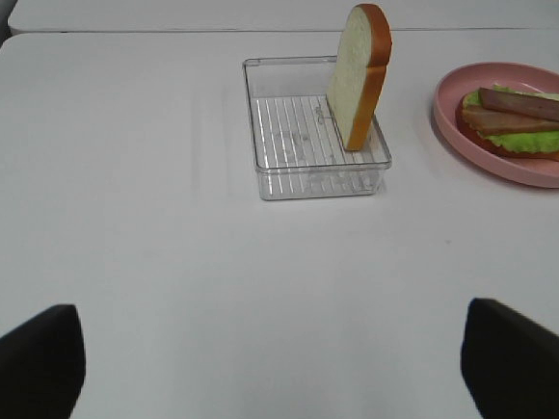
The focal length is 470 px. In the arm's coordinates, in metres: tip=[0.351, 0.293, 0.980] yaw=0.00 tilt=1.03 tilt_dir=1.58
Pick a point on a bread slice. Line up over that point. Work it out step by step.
Bread slice: at (365, 43)
Going straight down, the gripper lands: below the picture
Offset right in the picture ≈ 0.092 m
Offset up in the picture ≈ 0.359 m
Picture right, in the arm's axes = (cos(yaw), sin(yaw)) = (cos(0.00), sin(0.00)) = (1.000, 0.000)
Picture up, in the arm's axes = (-sin(yaw), cos(yaw)) = (0.000, 1.000)
Move = offset right × picture right + offset up × picture up = 0.092 × (1.000, 0.000) + 0.359 × (0.000, 1.000) = (0.092, 0.359) m
New position = tip + move = (0.351, 0.293) + (0.092, 0.359) = (0.443, 0.652) m
Distance to move = √(0.092² + 0.359²) = 0.371 m
Lined up to begin with (within 0.02 m)? 0.371 ≥ 0.02, so no
